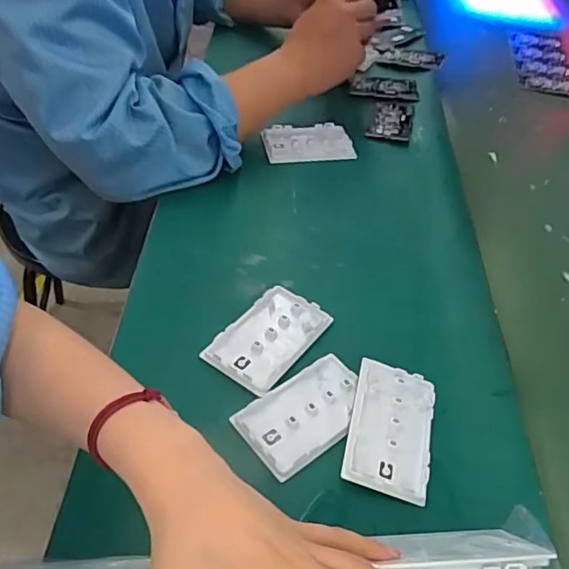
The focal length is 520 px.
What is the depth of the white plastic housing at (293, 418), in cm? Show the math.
Endpoints: (255, 453), (356, 375)
Real size ≈ 10.1 cm
Size in pixels = √((356 − 255)² + (453 − 375)²) = 128 px
Distance = focal length × real size / size in pixels = 520 × 10.1 / 128 = 41.0 cm
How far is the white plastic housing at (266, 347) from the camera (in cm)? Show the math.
Endpoints: (305, 298), (229, 378)
Real size ≈ 9.6 cm
Size in pixels = √((305 − 229)² + (378 − 298)²) = 110 px
Distance = focal length × real size / size in pixels = 520 × 9.6 / 110 = 45.4 cm
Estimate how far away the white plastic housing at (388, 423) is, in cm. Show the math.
Endpoints: (403, 369), (381, 493)
Real size ≈ 9.5 cm
Size in pixels = √((403 − 381)² + (493 − 369)²) = 126 px
Distance = focal length × real size / size in pixels = 520 × 9.5 / 126 = 39.2 cm
